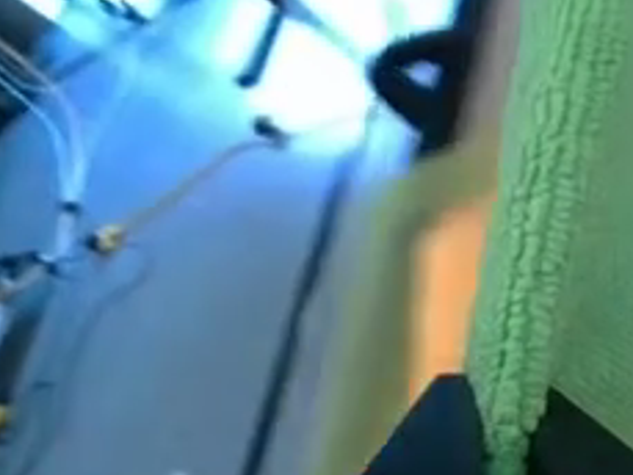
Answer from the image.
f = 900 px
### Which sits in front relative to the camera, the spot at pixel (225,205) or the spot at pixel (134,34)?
That would be the spot at pixel (225,205).

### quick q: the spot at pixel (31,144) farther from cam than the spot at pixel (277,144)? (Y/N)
Y

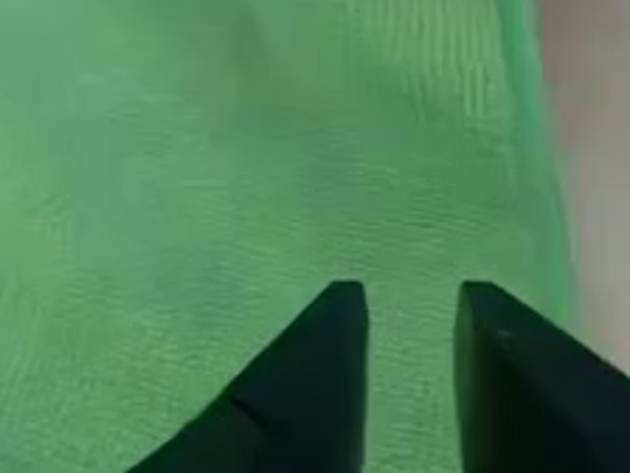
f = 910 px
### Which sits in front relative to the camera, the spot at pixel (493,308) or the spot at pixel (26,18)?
That would be the spot at pixel (493,308).

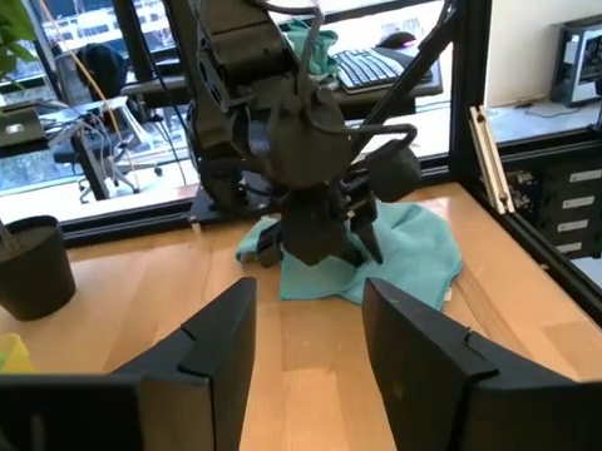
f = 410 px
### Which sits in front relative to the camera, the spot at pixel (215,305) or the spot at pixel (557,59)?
That would be the spot at pixel (215,305).

